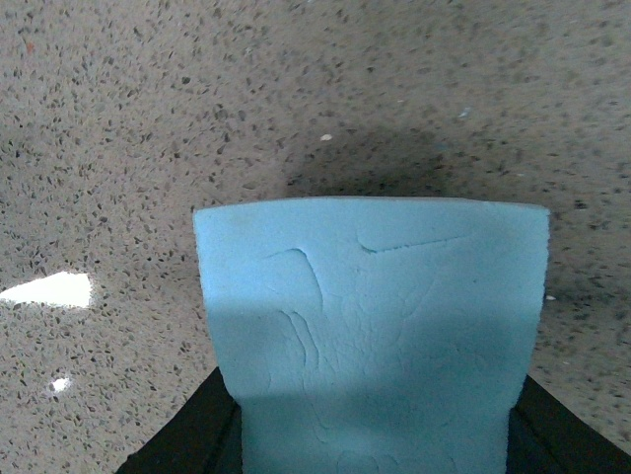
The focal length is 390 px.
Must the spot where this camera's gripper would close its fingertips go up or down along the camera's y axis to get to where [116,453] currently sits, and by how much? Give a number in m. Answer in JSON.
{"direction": "down", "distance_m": 0.063}

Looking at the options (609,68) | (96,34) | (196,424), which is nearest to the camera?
(196,424)

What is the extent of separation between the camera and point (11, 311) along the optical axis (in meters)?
0.158

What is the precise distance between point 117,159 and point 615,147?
0.542 ft

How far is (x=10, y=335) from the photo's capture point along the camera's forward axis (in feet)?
0.522

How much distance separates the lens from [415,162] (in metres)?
0.127

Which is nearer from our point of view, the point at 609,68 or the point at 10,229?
the point at 609,68

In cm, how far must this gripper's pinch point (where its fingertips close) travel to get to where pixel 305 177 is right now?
5.6

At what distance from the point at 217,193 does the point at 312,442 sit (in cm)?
9.3

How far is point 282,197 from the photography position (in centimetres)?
13.5

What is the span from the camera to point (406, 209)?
0.214ft

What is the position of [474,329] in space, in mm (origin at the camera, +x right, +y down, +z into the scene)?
(27, 15, 66)

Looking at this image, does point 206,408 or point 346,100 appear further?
point 346,100

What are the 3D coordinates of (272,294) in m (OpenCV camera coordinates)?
(-0.008, 0.009, 0.068)

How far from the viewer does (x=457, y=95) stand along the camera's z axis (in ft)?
0.402

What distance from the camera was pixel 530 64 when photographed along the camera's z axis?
0.389 feet

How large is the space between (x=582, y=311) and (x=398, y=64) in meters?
0.098

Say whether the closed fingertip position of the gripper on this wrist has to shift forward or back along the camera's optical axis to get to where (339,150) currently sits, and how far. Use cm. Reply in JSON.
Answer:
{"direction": "forward", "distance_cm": 3.0}

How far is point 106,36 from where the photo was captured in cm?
13.9

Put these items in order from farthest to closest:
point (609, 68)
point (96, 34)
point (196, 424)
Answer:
1. point (96, 34)
2. point (609, 68)
3. point (196, 424)

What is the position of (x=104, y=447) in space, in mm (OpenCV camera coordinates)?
(-86, 84, 158)

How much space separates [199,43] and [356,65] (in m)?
0.055

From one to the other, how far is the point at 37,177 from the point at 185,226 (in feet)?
0.208

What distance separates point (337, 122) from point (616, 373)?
121mm

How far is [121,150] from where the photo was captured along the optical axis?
0.468 feet

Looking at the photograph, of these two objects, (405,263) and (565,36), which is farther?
(565,36)

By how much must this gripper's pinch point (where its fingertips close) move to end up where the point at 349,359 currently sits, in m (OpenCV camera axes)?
(-0.002, -0.002, -0.032)
